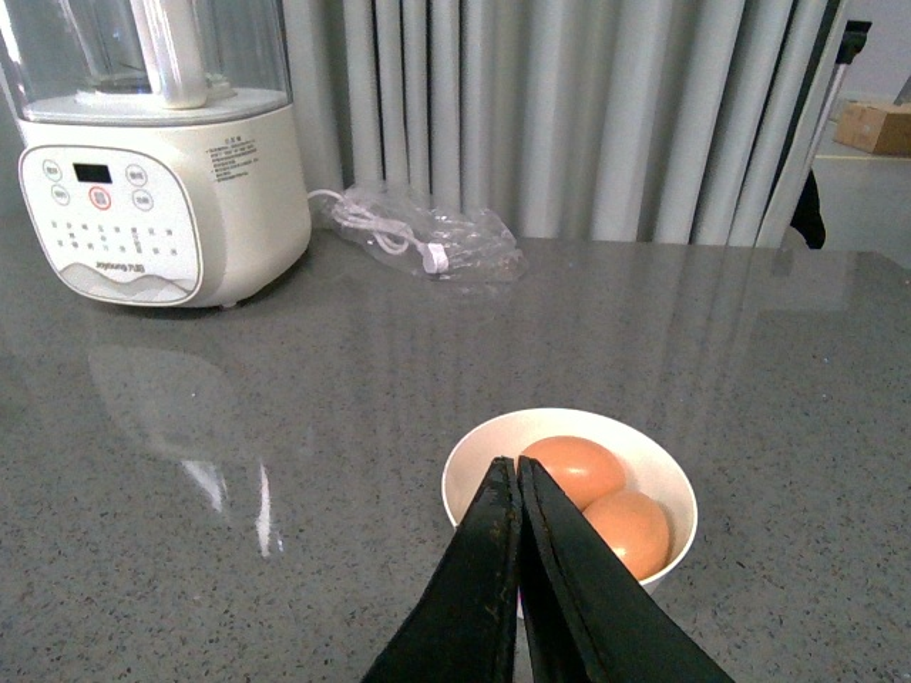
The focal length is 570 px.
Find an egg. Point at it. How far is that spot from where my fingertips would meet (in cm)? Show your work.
Where the fingertips would meet: pixel (501, 476), depth ~ 10.0 cm
Egg: pixel (631, 522), depth ~ 25.0 cm
Ahead = object depth - fingertip depth = 25.0 - 10.0 = 15.0 cm
Right of the fingertips ~ 6.9 cm
Down from the fingertips ~ 5.5 cm
Total distance = sqrt(ahead**2 + right**2 + down**2) = sqrt(15.0**2 + 6.9**2 + 5.5**2) = 17.4 cm
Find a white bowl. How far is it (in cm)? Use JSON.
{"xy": [656, 475], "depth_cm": 28.5}
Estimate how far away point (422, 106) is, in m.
0.631
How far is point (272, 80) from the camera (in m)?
0.606
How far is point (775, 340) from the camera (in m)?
0.488
